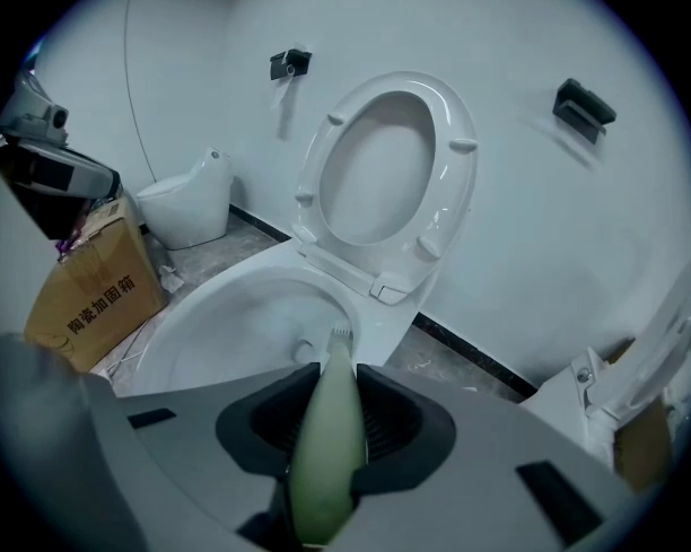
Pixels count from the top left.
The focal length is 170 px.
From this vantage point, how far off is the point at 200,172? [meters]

The point at 200,172 sits about 0.720 meters away.

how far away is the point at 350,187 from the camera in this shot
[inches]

The camera is 14.4 inches from the point at 350,187.

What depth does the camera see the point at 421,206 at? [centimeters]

Close to 25.3 centimeters.

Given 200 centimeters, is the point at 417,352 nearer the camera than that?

yes

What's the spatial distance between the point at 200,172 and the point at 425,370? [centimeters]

That's roughly 156.8 centimeters.

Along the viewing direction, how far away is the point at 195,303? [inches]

I'd say 9.8 inches.

